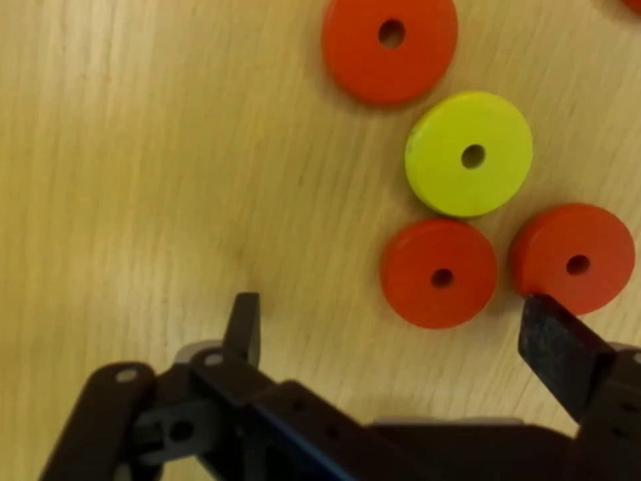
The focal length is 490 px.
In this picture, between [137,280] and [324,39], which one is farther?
[137,280]

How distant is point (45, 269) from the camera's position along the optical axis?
157 mm

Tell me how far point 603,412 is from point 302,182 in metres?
0.098

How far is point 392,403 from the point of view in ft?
0.603

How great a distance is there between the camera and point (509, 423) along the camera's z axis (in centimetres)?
9.8

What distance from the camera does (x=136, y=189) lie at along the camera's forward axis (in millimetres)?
150

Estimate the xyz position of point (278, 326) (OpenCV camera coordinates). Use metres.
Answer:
(-0.015, 0.030, 0.170)

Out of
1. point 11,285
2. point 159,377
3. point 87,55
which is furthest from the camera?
point 11,285

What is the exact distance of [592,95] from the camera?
15.2 cm

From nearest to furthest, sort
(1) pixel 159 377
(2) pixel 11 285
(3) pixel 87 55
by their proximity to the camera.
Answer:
(1) pixel 159 377
(3) pixel 87 55
(2) pixel 11 285

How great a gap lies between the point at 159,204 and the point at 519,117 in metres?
0.110

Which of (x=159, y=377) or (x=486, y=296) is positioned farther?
(x=486, y=296)

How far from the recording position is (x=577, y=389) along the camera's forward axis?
0.132 m

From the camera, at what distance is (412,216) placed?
160mm

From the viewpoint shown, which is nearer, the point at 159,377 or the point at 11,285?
the point at 159,377

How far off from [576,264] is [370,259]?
2.60 inches

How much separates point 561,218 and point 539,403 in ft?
0.251

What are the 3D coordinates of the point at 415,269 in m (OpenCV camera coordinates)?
(0.030, 0.009, 0.155)

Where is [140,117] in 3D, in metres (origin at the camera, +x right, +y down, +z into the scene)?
(-0.054, -0.036, 0.144)

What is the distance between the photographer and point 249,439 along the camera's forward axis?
0.094 m

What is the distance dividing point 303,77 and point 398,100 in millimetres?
28

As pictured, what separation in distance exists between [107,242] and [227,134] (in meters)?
0.053

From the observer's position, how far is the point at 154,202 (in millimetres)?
152
